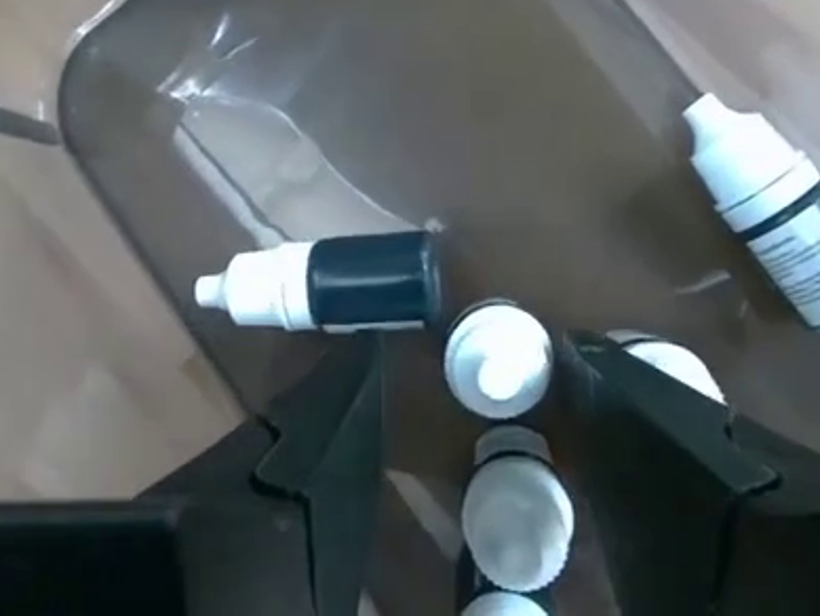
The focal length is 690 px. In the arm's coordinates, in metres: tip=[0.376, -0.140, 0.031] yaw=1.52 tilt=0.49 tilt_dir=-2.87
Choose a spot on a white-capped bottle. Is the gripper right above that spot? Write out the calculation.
White-capped bottle: at (494, 359)
Going straight down, the gripper lands at: (479, 354)
Gap right in the picture ~ 0.003 m
Gap up in the picture ~ -0.001 m
Picture right, in the arm's axes = (cos(yaw), sin(yaw)) = (cos(1.52), sin(1.52)) = (0.051, 0.999)
Picture up, in the arm's axes = (-sin(yaw), cos(yaw)) = (-0.999, 0.051)
Move = gap right * picture right + gap up * picture up = 0.003 * (0.051, 0.999) + (-0.001) * (-0.999, 0.051) = (0.001, 0.003) m
Goal = tip + move = (0.376, -0.140) + (0.001, 0.003) = (0.377, -0.137) m
Length of the move = sqrt(0.001**2 + 0.003**2) = 0.003 m
Lined up (within 0.02 m)? 0.003 < 0.02, so yes
